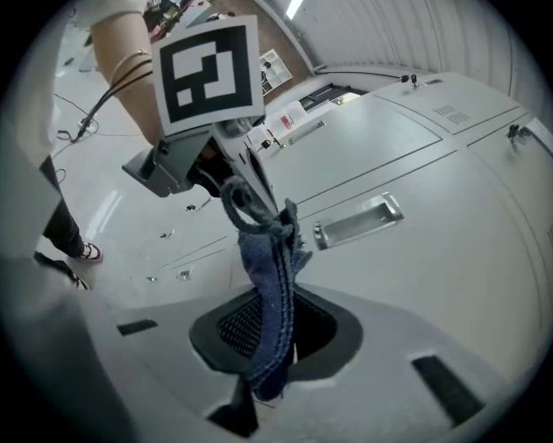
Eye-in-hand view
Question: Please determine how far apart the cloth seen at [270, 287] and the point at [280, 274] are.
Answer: 1.1 centimeters.

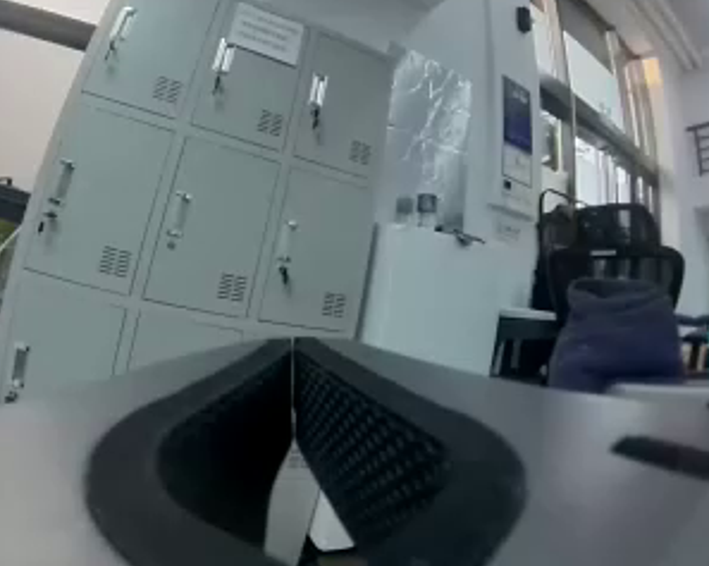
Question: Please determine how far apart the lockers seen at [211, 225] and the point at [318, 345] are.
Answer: 79.6 centimeters.

